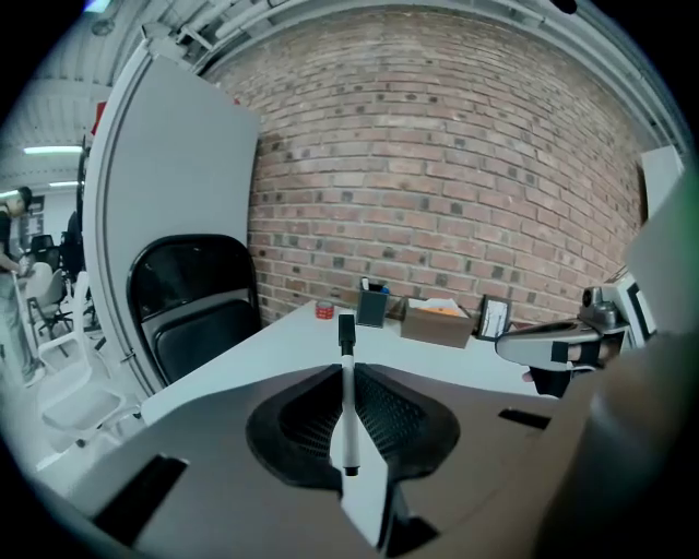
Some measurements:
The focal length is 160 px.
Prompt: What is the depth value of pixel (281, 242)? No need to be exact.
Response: 66 cm.

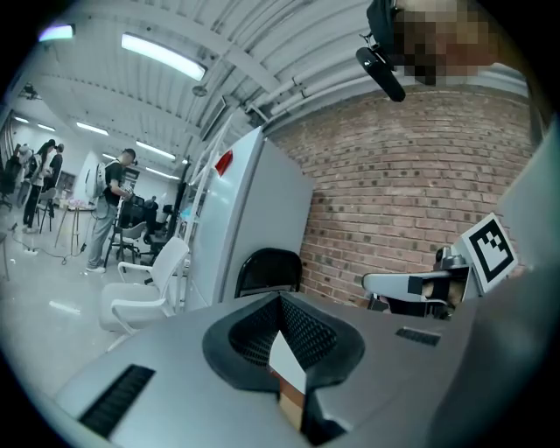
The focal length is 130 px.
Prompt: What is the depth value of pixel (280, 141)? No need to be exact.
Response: 159 cm.

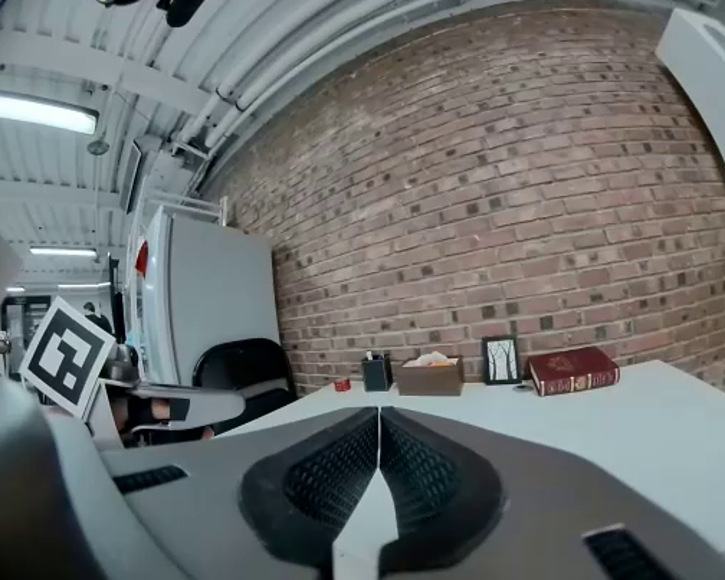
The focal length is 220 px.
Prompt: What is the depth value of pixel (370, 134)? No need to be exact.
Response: 92 cm.

